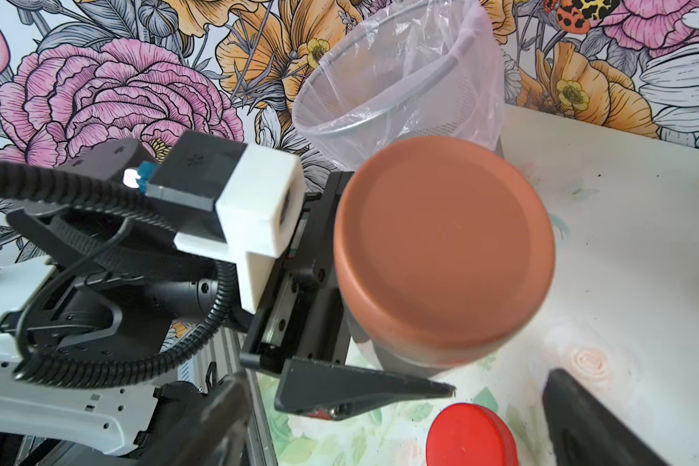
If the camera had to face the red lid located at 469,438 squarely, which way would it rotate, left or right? Right
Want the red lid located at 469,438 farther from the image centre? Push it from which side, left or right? Left
